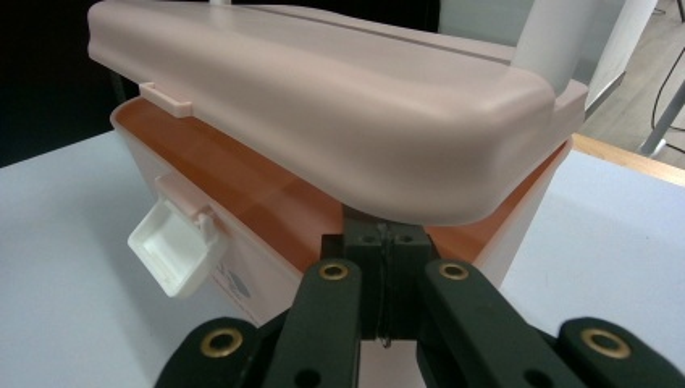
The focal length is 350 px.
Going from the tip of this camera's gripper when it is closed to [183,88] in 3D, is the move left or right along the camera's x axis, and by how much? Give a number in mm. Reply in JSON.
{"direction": "left", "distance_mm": 63}

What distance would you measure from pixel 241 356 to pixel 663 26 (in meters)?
3.778

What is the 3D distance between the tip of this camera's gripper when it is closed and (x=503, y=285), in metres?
0.187

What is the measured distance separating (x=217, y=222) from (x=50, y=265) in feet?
0.785

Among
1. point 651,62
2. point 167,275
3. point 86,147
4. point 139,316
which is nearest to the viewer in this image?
point 167,275

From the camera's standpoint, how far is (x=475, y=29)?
1.616 metres

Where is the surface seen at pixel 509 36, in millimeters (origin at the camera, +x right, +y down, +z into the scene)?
(734, -687, 1526)

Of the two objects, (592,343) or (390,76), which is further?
(390,76)

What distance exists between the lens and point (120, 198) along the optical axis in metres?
0.343

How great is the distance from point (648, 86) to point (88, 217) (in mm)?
2560

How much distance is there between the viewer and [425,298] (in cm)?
7.0

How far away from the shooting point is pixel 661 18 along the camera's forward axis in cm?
277.3

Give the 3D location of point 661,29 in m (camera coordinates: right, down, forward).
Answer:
(2.356, -1.206, 2.580)

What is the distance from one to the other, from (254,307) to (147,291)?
0.130 metres

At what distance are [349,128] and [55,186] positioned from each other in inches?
16.23

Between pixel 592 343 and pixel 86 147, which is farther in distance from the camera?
pixel 86 147

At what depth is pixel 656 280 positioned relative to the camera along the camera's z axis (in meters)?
0.252

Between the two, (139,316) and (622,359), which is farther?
(139,316)

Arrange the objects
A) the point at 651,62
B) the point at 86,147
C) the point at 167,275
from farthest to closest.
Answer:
the point at 651,62
the point at 86,147
the point at 167,275

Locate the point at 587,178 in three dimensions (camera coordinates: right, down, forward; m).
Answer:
(0.242, -0.015, 0.344)

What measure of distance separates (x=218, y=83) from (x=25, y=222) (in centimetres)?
34.6

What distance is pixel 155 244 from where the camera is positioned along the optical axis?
159 mm

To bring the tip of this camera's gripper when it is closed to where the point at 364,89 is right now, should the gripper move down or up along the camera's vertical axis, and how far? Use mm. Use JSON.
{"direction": "up", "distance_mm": 28}

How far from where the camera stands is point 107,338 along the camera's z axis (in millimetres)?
233

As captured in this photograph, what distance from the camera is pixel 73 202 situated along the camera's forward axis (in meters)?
0.340

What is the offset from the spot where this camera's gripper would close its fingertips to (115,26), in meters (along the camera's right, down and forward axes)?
(-0.111, -0.082, 0.045)

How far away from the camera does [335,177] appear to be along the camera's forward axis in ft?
0.260
